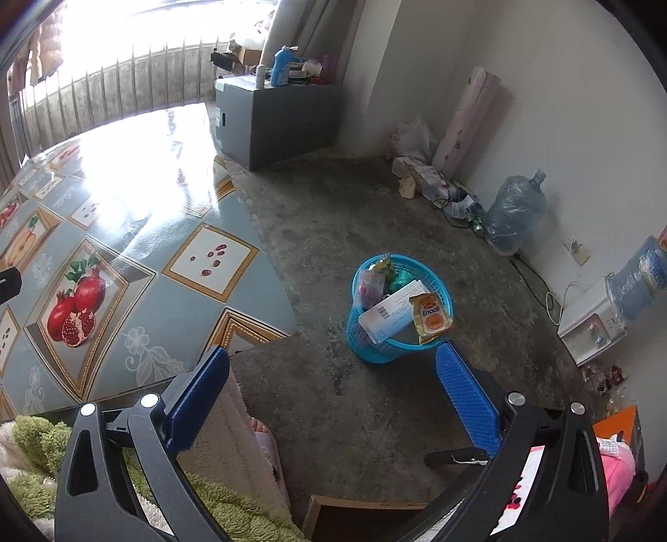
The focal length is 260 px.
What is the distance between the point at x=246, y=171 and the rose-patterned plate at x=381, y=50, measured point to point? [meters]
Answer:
Rose-patterned plate not found
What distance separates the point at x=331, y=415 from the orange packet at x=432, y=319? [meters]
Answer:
0.343m
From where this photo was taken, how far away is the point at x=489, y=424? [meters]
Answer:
0.060m
